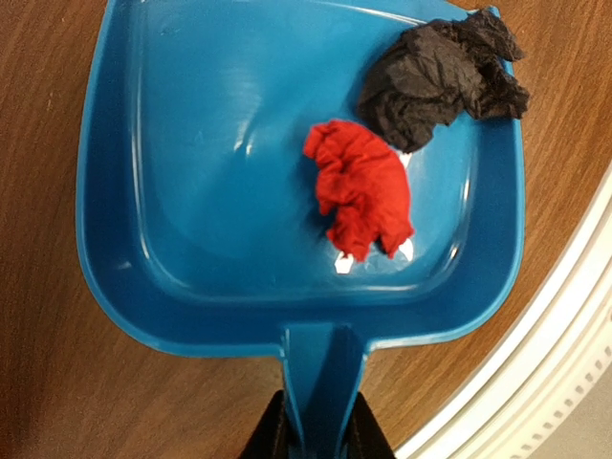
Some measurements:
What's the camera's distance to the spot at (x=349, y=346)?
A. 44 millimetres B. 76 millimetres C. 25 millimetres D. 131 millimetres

B.

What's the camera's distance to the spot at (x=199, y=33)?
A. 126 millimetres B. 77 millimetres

B.

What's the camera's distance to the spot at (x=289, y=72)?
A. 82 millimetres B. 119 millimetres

A.

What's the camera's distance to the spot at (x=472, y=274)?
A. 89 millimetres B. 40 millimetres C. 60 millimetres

A.

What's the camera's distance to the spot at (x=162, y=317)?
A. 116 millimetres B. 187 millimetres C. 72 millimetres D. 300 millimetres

C.

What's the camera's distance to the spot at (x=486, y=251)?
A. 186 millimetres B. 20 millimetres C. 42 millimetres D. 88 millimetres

D.

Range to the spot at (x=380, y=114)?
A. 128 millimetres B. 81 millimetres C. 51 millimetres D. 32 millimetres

B.

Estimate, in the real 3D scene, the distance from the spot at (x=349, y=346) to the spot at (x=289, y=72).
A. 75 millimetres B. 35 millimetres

A.

